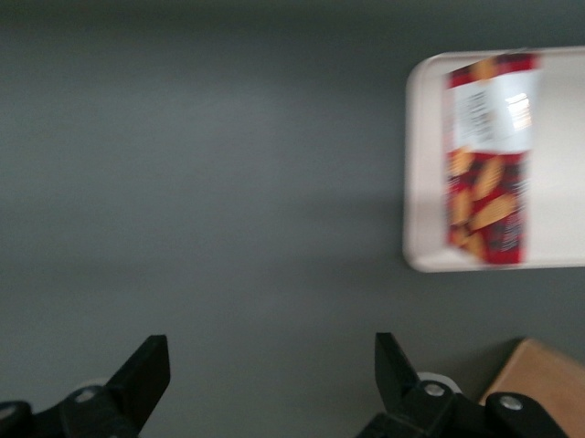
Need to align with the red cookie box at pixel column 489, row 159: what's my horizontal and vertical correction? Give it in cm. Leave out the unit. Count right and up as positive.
(25.9, 8.6)
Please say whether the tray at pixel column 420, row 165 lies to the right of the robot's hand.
Yes.
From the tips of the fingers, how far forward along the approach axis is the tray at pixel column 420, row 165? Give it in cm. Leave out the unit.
30.0
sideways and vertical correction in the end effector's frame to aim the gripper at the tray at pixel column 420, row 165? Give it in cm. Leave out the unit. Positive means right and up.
(17.2, 7.7)
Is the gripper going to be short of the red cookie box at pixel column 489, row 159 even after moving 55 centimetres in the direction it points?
No.
